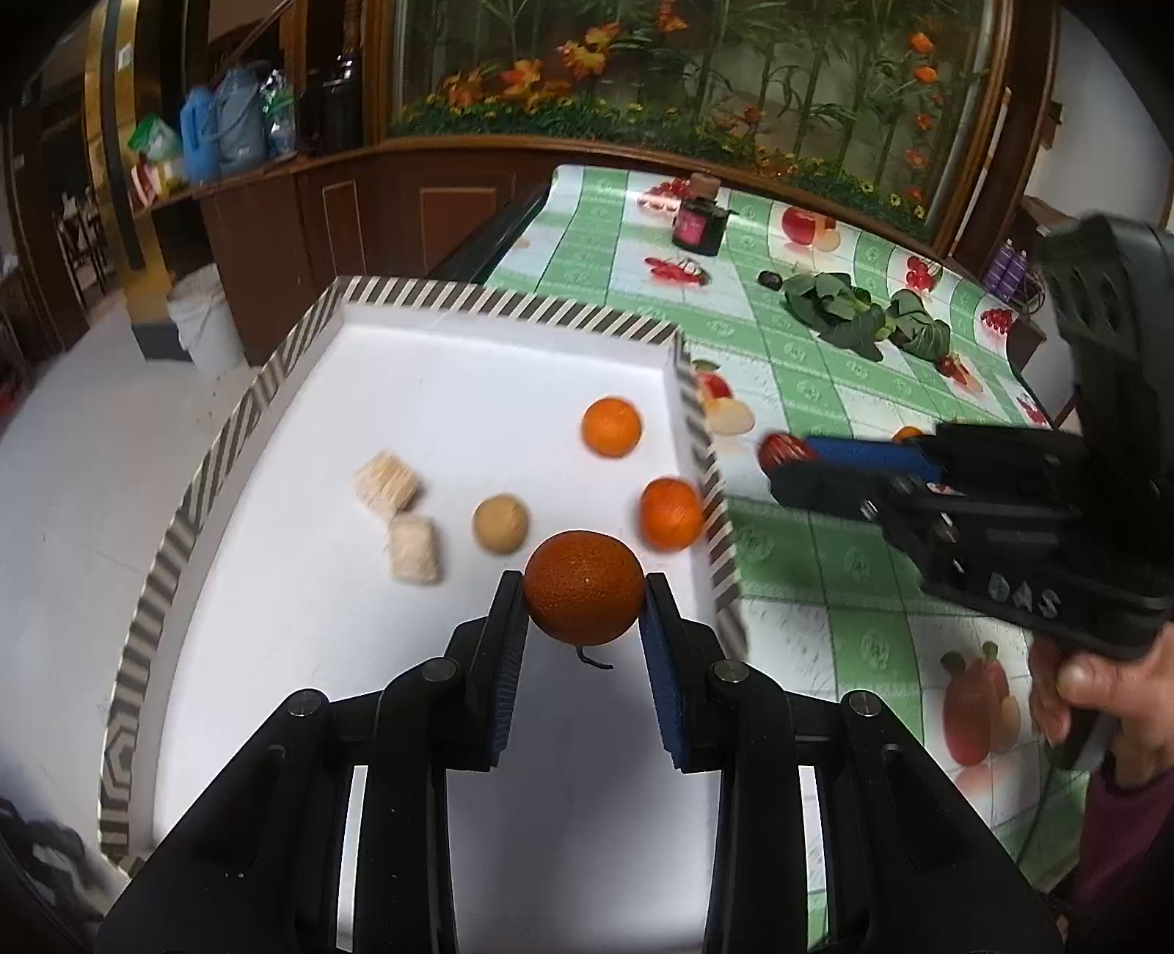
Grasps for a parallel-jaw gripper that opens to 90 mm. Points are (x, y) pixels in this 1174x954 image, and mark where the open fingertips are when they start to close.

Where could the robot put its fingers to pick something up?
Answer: [[493, 597], [507, 478]]

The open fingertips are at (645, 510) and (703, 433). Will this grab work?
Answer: No

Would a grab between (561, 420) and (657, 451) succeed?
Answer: Yes

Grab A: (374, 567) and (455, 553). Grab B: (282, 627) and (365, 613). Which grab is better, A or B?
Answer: A

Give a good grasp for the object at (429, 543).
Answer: [[367, 564], [464, 558]]

